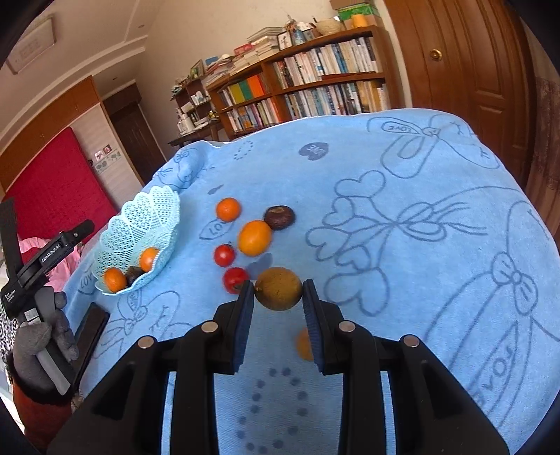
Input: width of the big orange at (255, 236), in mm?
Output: 36
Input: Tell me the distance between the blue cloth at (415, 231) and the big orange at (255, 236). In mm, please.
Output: 178
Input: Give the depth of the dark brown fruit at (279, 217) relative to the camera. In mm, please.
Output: 264
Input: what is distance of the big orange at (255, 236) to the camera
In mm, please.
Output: 242
